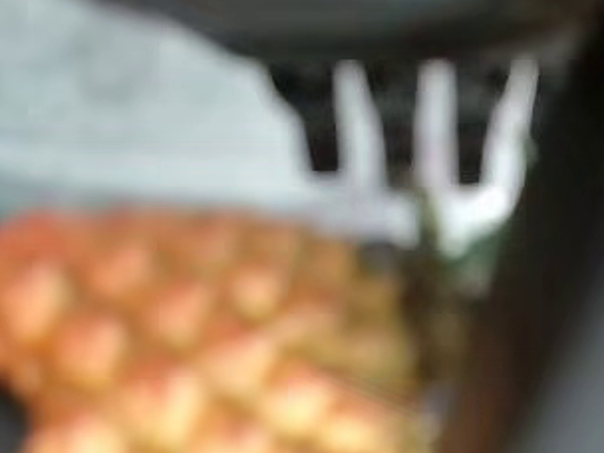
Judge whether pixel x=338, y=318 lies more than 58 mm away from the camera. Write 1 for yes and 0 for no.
1
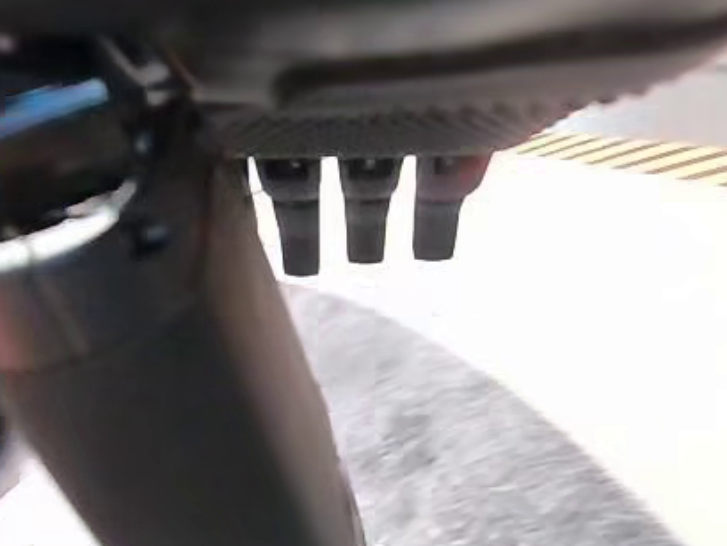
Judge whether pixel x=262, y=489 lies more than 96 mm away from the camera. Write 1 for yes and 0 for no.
0
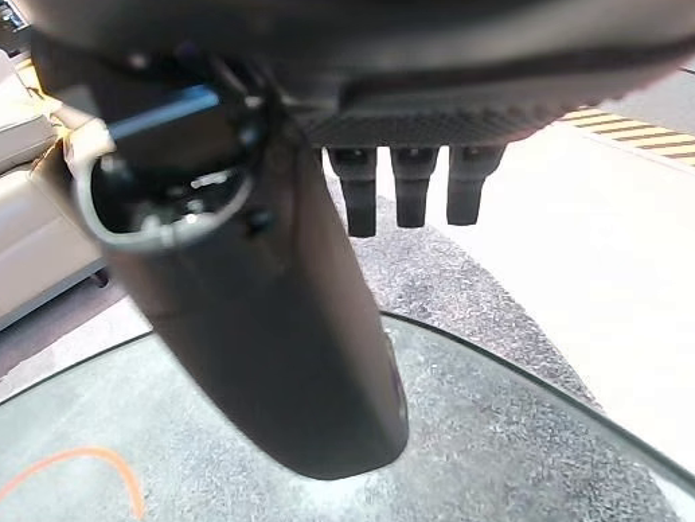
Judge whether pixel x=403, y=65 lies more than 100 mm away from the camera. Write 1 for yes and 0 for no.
0
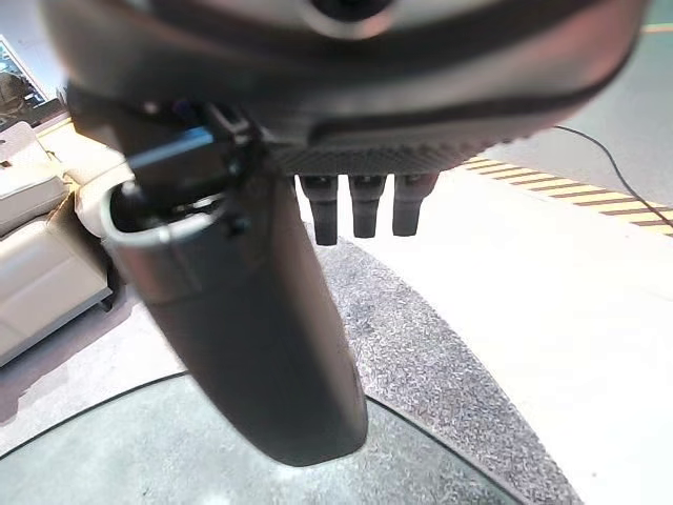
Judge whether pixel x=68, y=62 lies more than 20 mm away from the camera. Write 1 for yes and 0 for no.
1
